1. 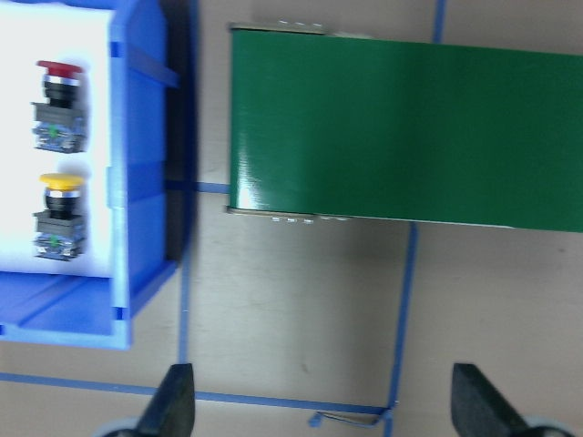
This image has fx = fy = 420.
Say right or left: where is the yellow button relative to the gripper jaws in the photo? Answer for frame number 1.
left

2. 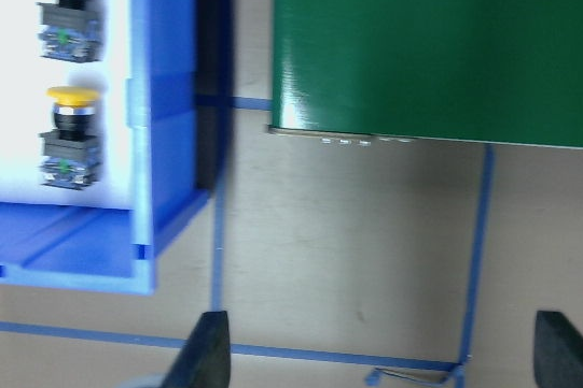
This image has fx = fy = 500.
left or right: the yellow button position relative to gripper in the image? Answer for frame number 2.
left

